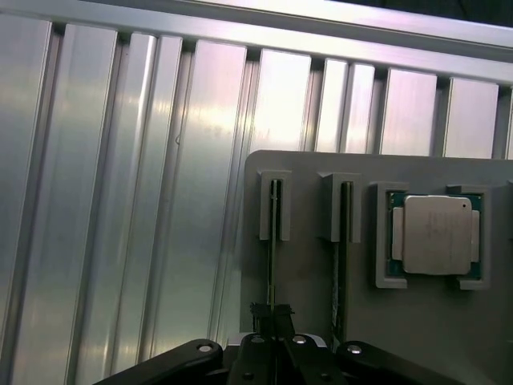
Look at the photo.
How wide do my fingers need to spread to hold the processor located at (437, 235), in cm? 5.1 centimeters
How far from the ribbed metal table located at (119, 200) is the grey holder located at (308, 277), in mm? 119 millimeters
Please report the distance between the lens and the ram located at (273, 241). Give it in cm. 16.3 centimeters
